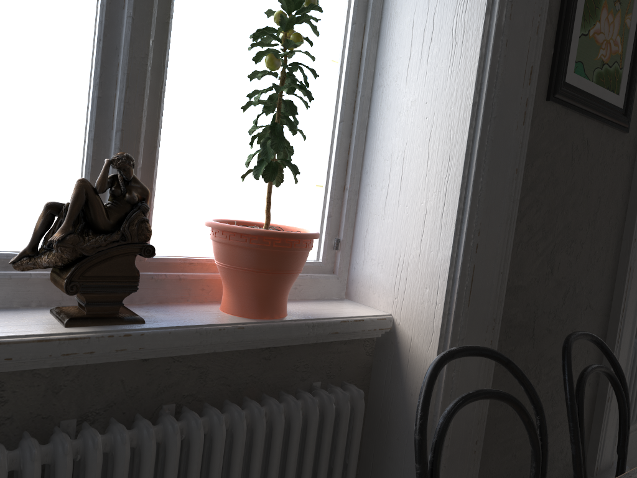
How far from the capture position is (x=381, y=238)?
5.05ft

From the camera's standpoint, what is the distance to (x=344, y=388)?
142 cm

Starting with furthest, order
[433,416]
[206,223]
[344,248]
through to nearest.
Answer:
1. [344,248]
2. [433,416]
3. [206,223]

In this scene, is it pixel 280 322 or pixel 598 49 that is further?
pixel 598 49

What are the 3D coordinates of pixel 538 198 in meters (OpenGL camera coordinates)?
(0.56, 0.12, -1.57)

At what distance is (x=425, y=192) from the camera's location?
1.42m

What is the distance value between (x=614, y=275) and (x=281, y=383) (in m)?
1.30

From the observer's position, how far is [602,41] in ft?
5.48

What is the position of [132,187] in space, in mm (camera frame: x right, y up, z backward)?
(-413, 102, -1083)

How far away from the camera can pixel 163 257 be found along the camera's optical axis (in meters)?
1.31

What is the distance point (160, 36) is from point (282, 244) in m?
0.54

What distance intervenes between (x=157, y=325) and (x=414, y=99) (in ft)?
2.84

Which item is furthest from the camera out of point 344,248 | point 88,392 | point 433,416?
point 344,248

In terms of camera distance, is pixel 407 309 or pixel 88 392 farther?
pixel 407 309

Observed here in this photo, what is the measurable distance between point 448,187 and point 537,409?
558mm

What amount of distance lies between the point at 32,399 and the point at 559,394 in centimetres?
154

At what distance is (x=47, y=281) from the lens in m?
1.12

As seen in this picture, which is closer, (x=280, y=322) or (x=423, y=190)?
(x=280, y=322)

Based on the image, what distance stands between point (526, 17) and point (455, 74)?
9.0 inches

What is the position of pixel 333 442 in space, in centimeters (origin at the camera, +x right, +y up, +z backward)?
(-2, -51, -138)

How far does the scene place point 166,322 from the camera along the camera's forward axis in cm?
111

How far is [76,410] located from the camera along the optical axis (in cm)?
104

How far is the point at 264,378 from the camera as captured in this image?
131cm
